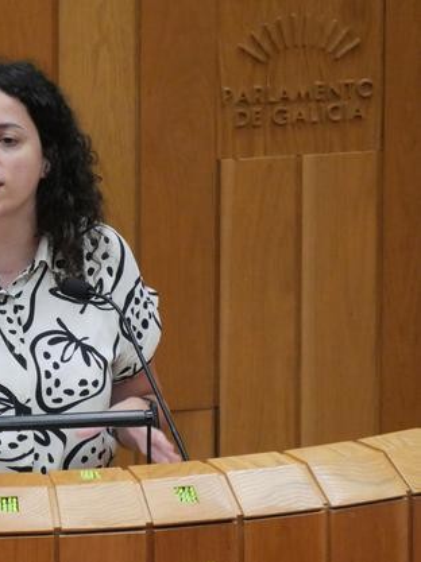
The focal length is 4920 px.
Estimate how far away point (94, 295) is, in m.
6.804
